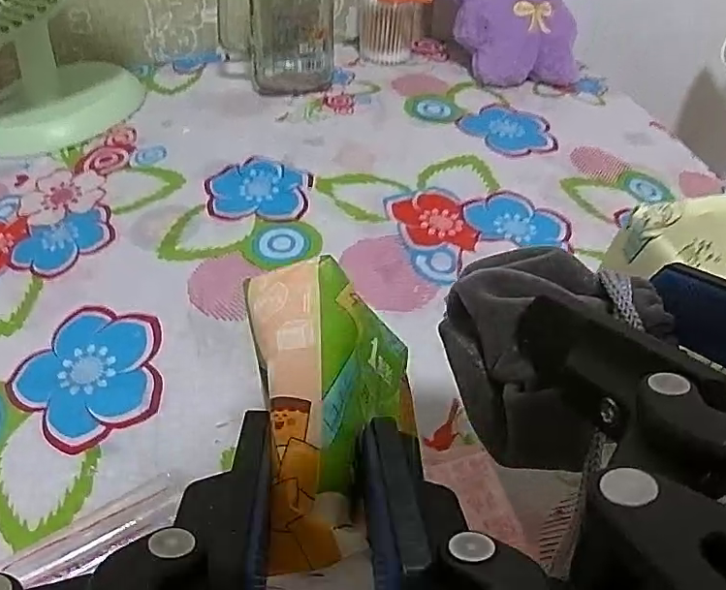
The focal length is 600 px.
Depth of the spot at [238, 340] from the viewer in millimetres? ~295 mm
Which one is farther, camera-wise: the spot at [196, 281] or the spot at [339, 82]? the spot at [339, 82]
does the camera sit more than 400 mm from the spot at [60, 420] no
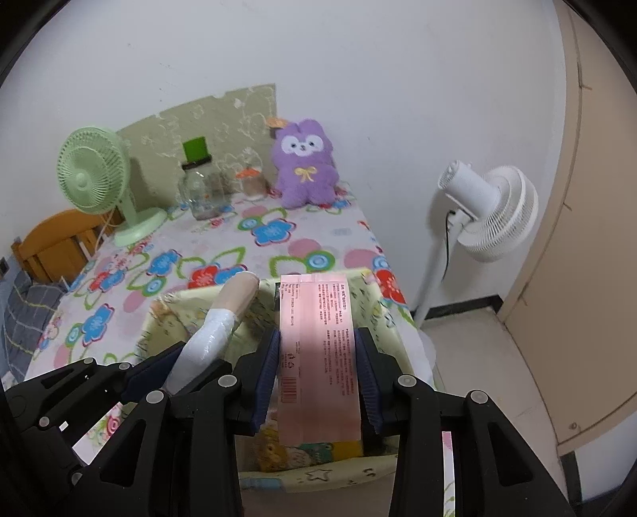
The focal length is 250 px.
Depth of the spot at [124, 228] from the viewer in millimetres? ~499 mm
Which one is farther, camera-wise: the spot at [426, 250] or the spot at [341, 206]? the spot at [426, 250]
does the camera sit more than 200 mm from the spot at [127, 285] yes
